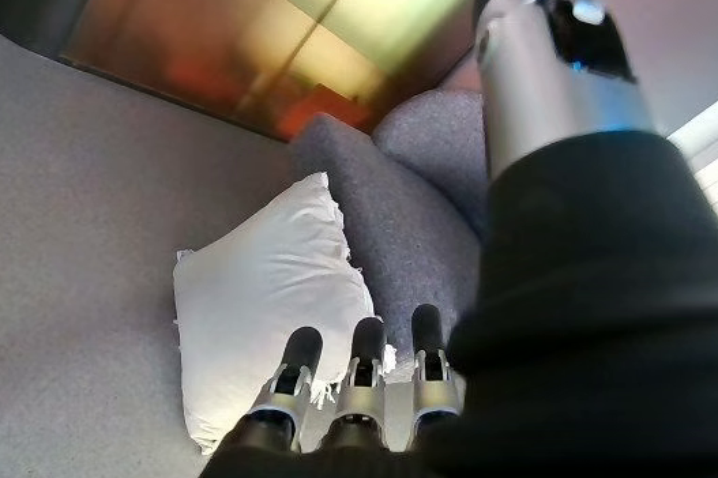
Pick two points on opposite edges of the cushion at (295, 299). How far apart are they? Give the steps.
True size ≈ 33.3 cm
Opposite edges: (179, 348), (360, 272)
Size in the image = √((360 − 179)² + (348 − 272)²) = 196 px
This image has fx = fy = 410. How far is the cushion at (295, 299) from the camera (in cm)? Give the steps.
Depth = focal length × true size / size in the image = 410 × 33.3 / 196 = 69.7 cm
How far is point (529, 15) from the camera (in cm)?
7.2
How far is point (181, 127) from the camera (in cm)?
113.7
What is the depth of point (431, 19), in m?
1.363
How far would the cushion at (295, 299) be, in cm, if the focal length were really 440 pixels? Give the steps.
Depth = focal length × true size / size in the image = 440 × 33.3 / 196 = 74.8 cm
